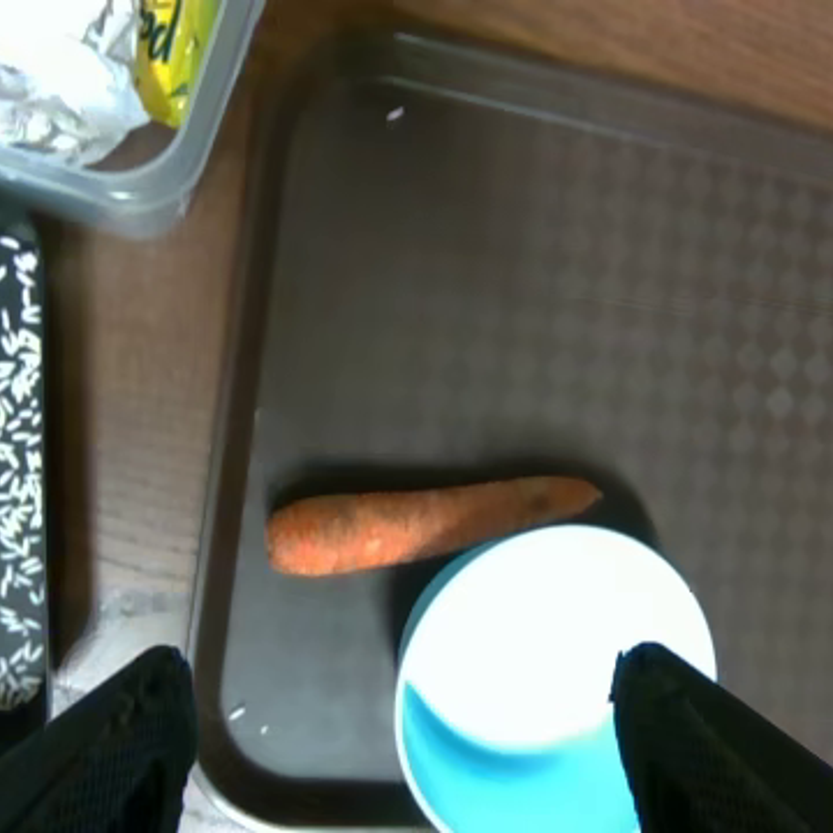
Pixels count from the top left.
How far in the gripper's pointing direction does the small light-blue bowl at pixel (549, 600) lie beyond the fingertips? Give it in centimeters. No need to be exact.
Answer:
Roughly 17 cm.
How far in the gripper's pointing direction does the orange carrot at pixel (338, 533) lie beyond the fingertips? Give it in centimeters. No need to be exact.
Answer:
Roughly 15 cm.
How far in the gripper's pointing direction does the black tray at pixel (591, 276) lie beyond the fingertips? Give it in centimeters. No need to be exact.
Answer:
Roughly 24 cm.
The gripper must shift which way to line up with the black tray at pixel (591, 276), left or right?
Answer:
Right, no doubt.
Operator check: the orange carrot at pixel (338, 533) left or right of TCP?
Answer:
Left, as far as I can tell.
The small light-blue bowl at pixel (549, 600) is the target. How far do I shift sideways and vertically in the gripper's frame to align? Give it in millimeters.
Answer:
Go 62 mm right and 130 mm down.
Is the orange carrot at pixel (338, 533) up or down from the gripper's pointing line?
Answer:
Go down.
